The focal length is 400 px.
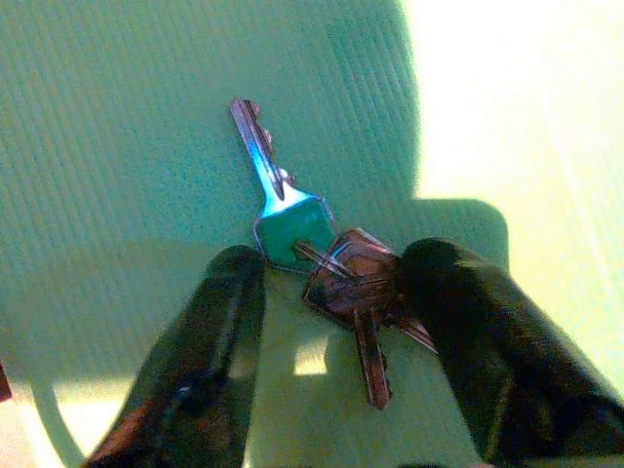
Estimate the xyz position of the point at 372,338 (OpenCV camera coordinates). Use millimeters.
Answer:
(16, 27, 102)

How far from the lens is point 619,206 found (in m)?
0.106

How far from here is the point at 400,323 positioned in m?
0.102

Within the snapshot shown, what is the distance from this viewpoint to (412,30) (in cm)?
10.6

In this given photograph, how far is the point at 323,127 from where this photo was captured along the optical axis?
0.107 meters

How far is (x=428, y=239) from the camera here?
0.107 m

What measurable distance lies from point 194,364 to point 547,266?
0.094 meters

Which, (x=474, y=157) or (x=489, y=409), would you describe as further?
(x=474, y=157)

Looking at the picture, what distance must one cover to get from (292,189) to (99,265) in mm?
56

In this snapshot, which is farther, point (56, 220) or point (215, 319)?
point (56, 220)

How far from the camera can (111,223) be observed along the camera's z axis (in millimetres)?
105

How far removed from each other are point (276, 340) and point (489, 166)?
75 mm

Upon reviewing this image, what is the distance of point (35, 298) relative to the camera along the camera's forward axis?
0.104 m

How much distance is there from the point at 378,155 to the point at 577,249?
60mm

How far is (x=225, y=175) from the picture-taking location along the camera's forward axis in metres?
0.105

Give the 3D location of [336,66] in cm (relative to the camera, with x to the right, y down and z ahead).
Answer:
(0.7, -4.6, 10.7)

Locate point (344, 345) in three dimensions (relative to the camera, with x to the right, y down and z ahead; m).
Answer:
(0.009, 0.030, 0.107)

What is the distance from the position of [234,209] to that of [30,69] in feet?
0.223

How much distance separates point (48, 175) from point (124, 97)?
0.096ft

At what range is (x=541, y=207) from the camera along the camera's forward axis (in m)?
0.106
